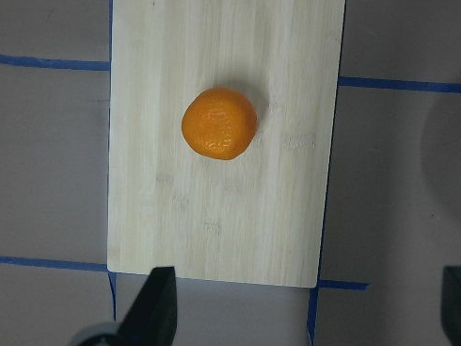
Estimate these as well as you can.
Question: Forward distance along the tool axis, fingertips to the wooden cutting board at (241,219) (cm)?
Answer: 31.9

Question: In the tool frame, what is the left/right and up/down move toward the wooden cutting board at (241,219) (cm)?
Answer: left 4.9; down 8.8

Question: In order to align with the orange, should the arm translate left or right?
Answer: left

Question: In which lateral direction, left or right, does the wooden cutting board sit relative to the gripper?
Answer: left

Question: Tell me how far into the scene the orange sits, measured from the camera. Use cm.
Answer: 40.3

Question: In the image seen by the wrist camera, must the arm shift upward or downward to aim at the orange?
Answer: up

